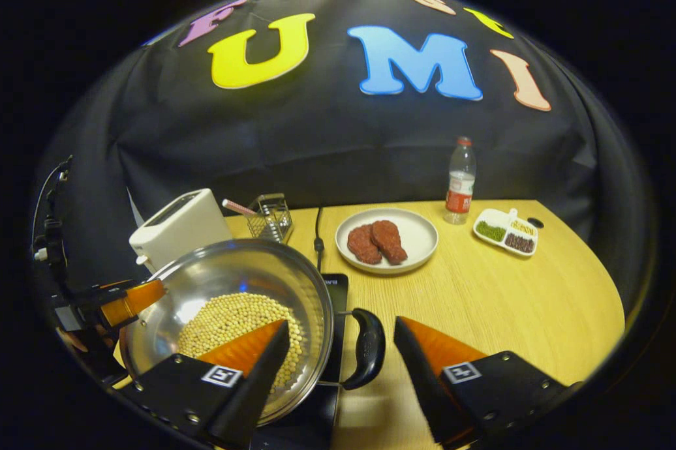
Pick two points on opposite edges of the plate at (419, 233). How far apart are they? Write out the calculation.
Real size ≈ 20.3 cm
Opposite edges: (335, 240), (437, 240)
Size in the image = 437 - 335 = 102 px
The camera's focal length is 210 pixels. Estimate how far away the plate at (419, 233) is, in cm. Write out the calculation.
Distance from the camera = focal length × real size / size in the image = 210 × 20.3 / 102 = 41.8 cm
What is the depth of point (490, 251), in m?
0.342
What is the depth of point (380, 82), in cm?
36.2
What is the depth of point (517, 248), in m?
0.313
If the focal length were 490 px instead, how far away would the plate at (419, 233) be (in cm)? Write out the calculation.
Distance from the camera = focal length × real size / size in the image = 490 × 20.3 / 102 = 97.5 cm
